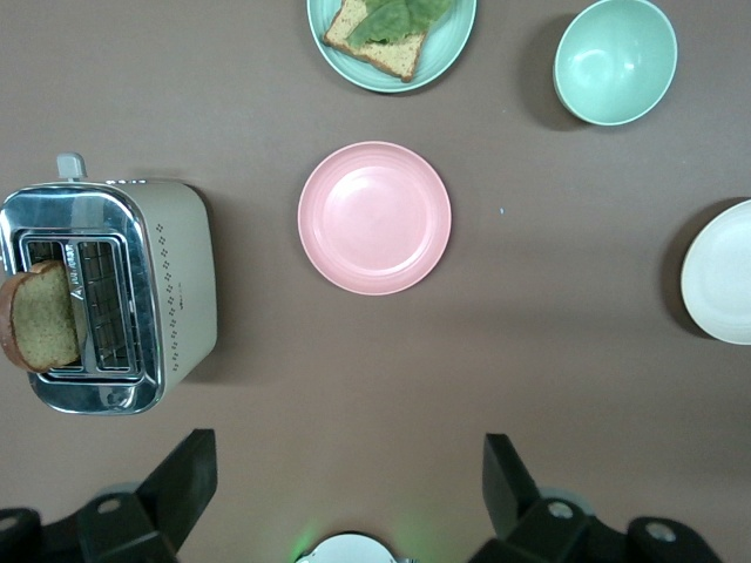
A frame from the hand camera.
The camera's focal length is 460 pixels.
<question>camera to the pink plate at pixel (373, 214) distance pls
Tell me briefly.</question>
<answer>0.610 m, roughly.</answer>
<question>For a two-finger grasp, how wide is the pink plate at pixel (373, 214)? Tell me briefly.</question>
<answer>0.199 m, roughly.</answer>
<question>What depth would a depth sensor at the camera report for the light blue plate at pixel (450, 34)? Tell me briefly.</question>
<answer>Looks like 0.548 m.</answer>
